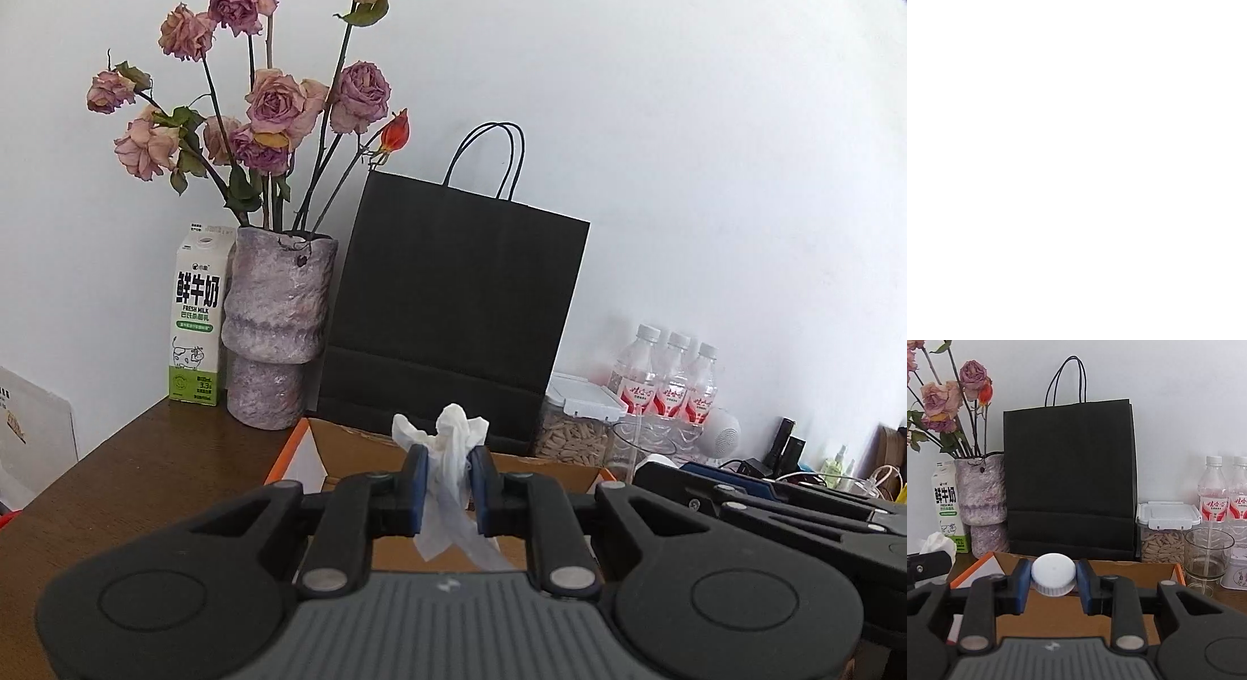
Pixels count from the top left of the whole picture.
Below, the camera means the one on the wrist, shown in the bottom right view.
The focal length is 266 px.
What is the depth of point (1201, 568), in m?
0.364
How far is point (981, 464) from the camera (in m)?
0.517
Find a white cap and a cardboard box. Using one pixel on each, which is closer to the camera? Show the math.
White cap: at (1053, 575), depth ~ 12.3 cm
Cardboard box: at (1127, 568), depth ~ 39.9 cm
Compare the depths: 12.3 < 39.9
Closer to the camera: white cap
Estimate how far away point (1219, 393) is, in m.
0.422
